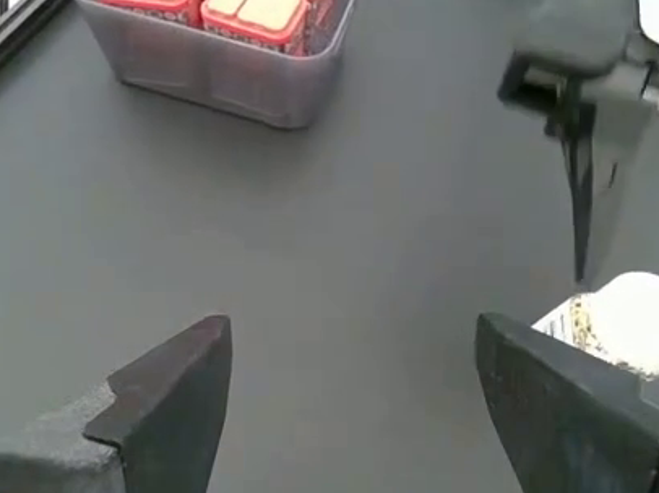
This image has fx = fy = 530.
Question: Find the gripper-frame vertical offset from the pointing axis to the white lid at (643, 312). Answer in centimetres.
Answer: 5.7 centimetres down.

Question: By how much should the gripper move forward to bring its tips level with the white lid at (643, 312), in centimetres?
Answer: 12.9 centimetres.

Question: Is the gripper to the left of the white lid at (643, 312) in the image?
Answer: Yes.

